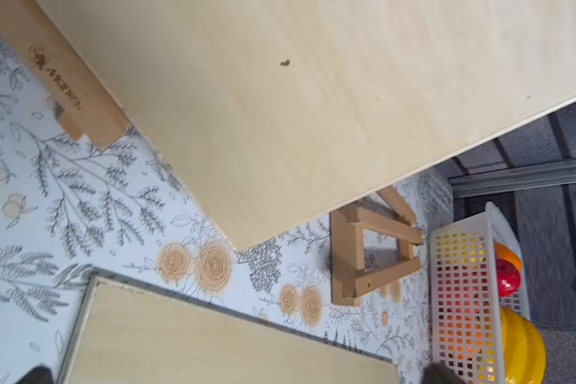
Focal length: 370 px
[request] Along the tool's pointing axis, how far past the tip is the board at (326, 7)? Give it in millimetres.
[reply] That'd be 135 millimetres.
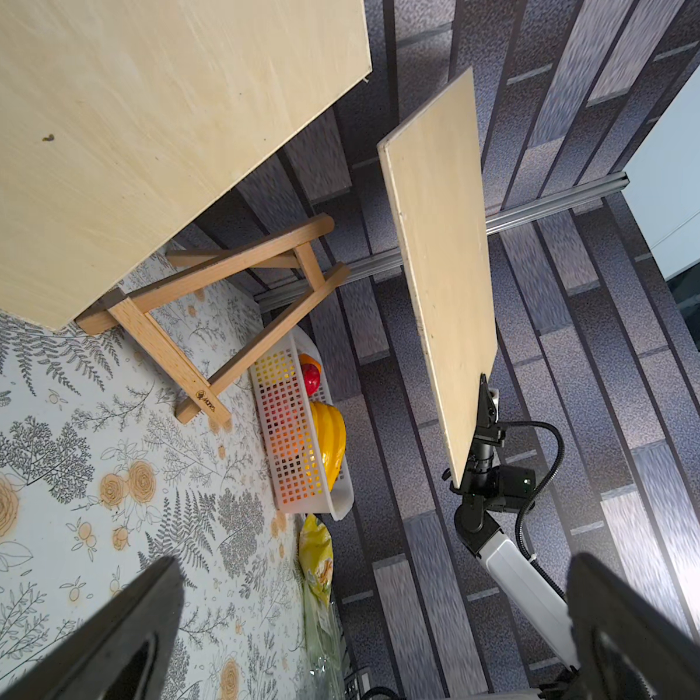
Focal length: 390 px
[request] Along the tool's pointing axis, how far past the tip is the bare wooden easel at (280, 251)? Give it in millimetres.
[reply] That'd be 378 millimetres.
